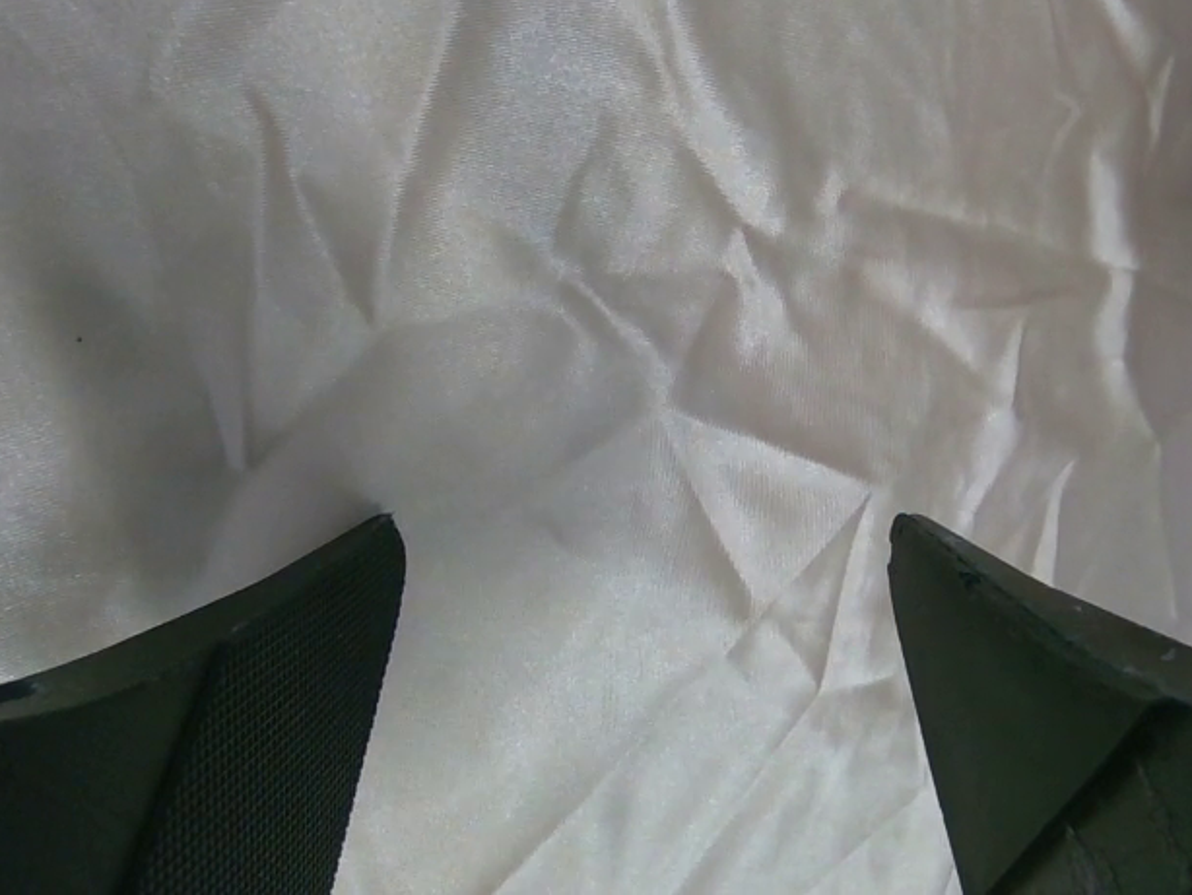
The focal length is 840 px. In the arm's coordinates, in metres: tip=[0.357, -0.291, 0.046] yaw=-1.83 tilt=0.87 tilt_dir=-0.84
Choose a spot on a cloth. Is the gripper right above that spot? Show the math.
Cloth: pixel (645, 268)
Going straight down, the gripper lands at: (566, 501)
Offset right in the image ~ 0.017 m
Offset up in the image ~ 0.048 m
Image right, in the arm's axes = (cos(yaw), sin(yaw)) = (cos(-1.83), sin(-1.83)) = (-0.256, -0.967)
Image up, in the arm's axes = (-sin(yaw), cos(yaw)) = (0.967, -0.256)
Move = offset right * image right + offset up * image up = 0.017 * (-0.256, -0.967) + 0.048 * (0.967, -0.256) = (0.042, -0.029) m
New position = tip + move = (0.357, -0.291) + (0.042, -0.029) = (0.399, -0.320) m
Length of the move = sqrt(0.042**2 + (-0.029)**2) = 0.051 m
Lined up (within 0.02 m)? 0.051 >= 0.02, so no
